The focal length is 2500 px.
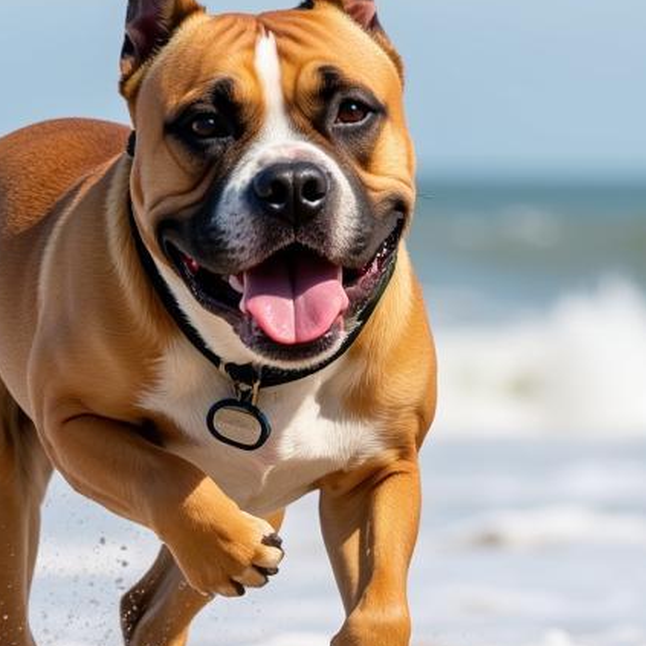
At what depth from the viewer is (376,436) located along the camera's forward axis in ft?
16.5

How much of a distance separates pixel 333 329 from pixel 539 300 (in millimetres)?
19297

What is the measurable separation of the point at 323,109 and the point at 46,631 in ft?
12.1

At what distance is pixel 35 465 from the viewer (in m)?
5.96

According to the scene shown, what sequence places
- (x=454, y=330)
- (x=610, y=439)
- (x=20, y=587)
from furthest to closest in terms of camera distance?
(x=454, y=330)
(x=610, y=439)
(x=20, y=587)

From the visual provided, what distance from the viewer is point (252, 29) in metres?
4.99

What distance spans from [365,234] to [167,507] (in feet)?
2.09

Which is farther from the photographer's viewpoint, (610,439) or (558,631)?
(610,439)

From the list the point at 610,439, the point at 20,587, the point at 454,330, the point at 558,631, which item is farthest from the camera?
the point at 454,330

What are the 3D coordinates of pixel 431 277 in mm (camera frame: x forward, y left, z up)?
(25293, -1092, 461)

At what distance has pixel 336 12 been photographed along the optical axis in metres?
5.24

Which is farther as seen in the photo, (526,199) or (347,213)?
(526,199)

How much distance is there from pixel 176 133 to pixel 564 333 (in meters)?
15.4

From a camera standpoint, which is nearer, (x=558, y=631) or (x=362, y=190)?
(x=362, y=190)

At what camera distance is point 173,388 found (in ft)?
16.4

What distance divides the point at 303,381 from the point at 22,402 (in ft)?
2.87

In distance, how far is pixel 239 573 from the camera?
4.68 m

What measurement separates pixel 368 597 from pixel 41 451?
1.49 metres

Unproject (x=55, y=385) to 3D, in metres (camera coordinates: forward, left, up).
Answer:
(5.10, 0.55, -0.13)

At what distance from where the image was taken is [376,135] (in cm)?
491

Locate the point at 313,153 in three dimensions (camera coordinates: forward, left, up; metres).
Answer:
(4.71, 0.02, 0.32)

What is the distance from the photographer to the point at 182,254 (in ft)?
15.8

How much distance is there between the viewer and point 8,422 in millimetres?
5894
